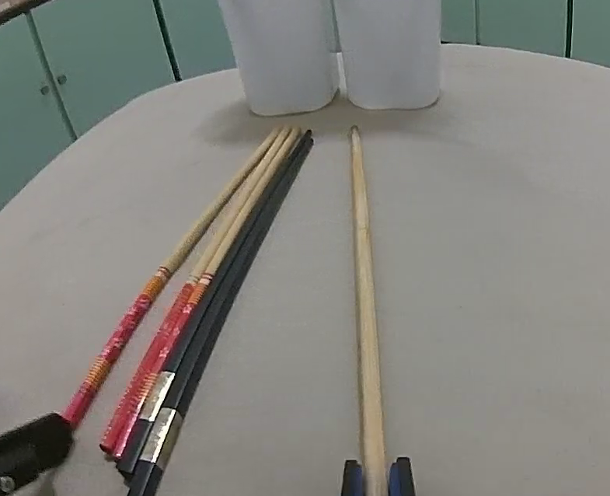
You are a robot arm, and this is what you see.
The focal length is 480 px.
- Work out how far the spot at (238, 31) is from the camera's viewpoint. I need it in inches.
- 12.0 inches
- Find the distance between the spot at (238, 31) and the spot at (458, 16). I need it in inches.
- 89.5 inches
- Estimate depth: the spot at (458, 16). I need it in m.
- 2.159 metres
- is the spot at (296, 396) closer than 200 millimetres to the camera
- yep
